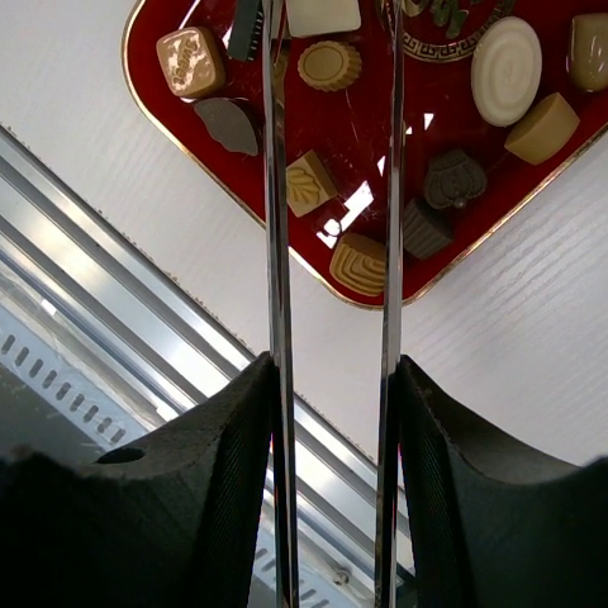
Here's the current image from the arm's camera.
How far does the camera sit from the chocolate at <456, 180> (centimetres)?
20.1 cm.
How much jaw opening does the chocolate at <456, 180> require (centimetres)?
2.4 cm.
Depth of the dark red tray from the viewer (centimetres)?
21.6 cm.
